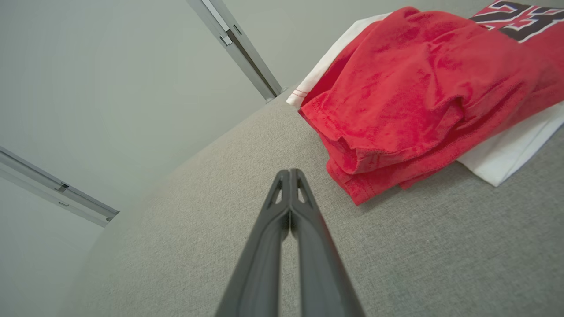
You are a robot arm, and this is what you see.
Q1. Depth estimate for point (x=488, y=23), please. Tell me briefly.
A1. From the viewpoint of this photo, point (x=488, y=23) is 8.3 inches away.

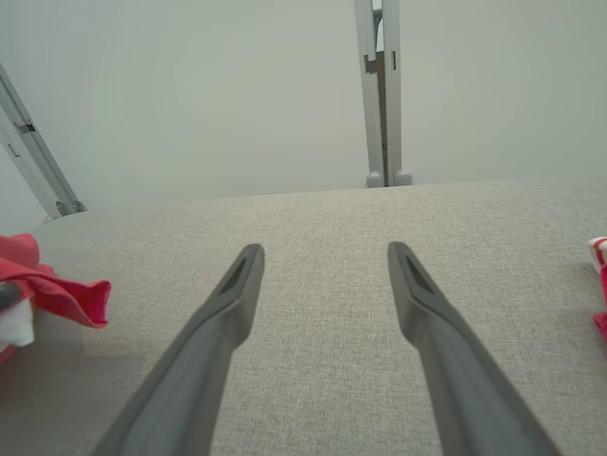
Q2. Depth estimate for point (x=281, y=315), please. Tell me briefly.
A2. From the viewpoint of this photo, point (x=281, y=315) is 9.5 inches away.

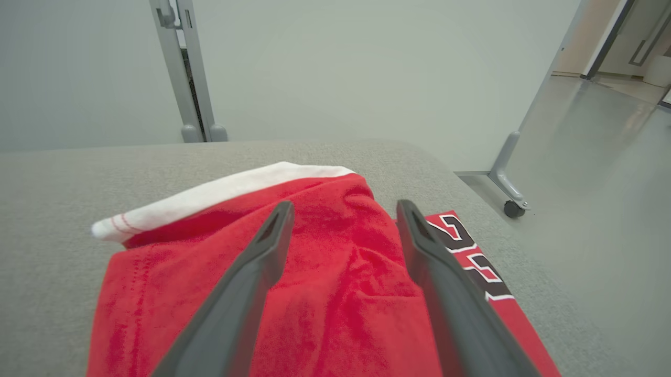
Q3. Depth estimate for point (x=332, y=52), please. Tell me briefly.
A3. From the viewpoint of this photo, point (x=332, y=52) is 25.6 inches away.

